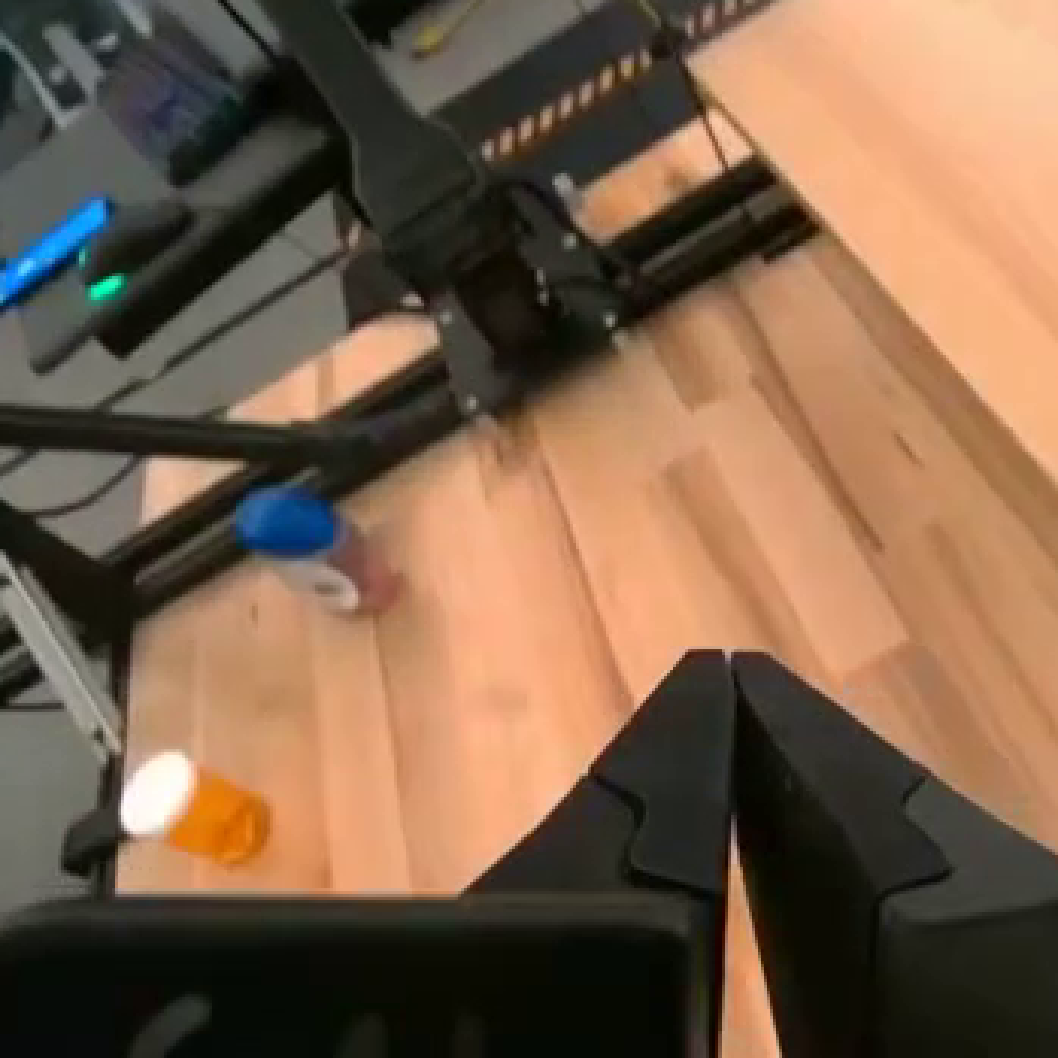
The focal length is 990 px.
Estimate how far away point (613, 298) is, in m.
0.652
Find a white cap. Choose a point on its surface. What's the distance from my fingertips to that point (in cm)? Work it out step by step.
Where the fingertips would meet: pixel (737, 686), depth ≈ 10.9 cm
White cap: pixel (159, 789), depth ≈ 51.0 cm
Ahead = object depth − fingertip depth = 51.0 − 10.9 = 40.1 cm
Right of the fingertips ≈ -26.2 cm
Down from the fingertips ≈ 12.2 cm
Distance = √(ahead² + right² + down²) = √(40.1² + (-26.2)² + 12.2²) = 49.4 cm
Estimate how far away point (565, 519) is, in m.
0.590
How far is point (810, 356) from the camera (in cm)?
58.1
